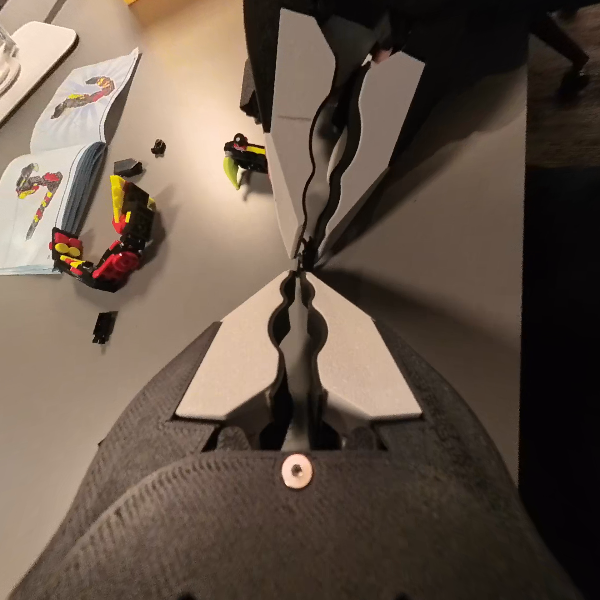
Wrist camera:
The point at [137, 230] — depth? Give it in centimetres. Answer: About 18.2 cm
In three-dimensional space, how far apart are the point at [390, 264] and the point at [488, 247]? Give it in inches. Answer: About 2.0 in
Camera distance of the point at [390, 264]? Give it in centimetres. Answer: About 14.7 cm
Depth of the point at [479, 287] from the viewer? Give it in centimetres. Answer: About 13.3 cm
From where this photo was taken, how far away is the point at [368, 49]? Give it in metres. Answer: About 0.120 m
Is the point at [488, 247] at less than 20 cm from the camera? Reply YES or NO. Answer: YES
